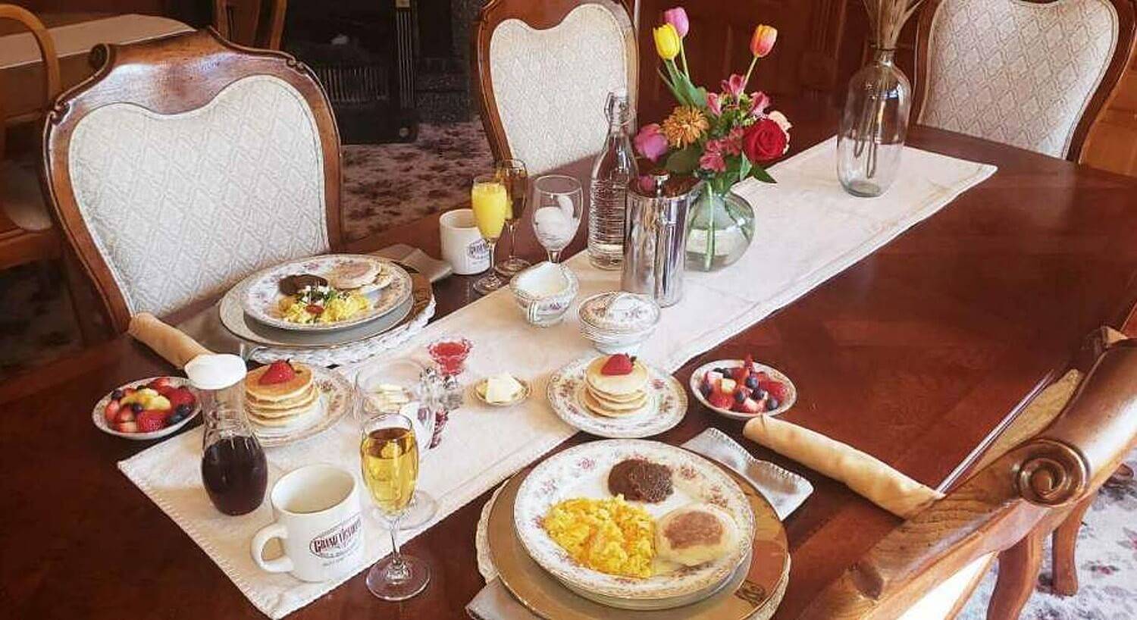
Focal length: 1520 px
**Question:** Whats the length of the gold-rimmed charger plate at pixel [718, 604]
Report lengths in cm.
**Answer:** 32.6

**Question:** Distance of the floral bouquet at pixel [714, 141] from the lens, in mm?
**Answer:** 2216

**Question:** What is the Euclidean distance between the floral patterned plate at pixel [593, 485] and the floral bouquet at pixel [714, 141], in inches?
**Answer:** 24.5

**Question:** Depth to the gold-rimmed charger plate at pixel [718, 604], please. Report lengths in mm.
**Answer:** 1664

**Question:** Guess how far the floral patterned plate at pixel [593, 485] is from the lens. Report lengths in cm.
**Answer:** 183.4

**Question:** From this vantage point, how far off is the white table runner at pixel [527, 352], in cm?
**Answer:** 215.8

